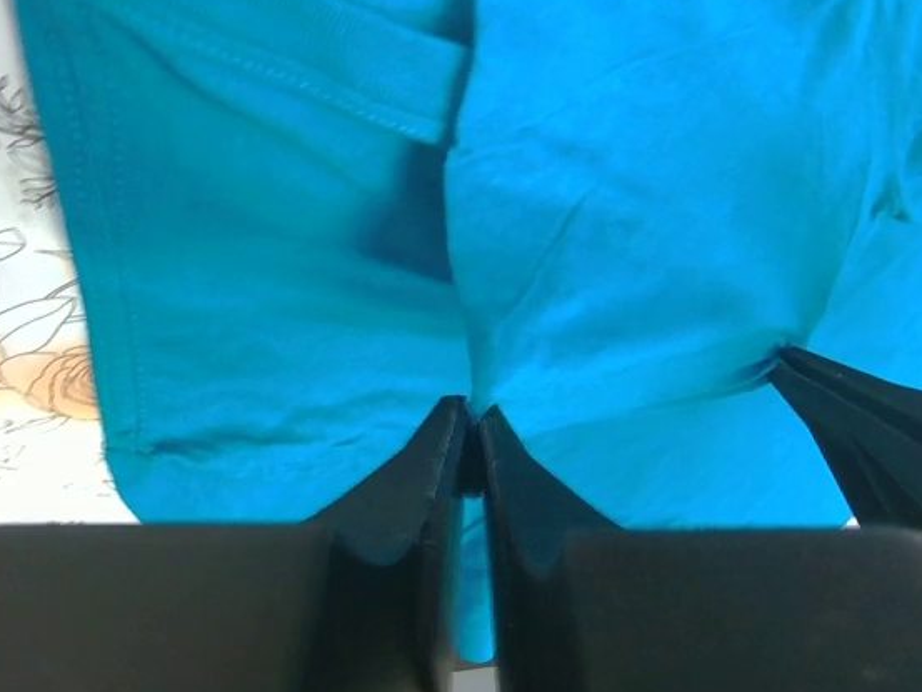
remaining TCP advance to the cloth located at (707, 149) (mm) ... 81
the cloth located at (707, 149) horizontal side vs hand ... right
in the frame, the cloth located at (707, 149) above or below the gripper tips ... above
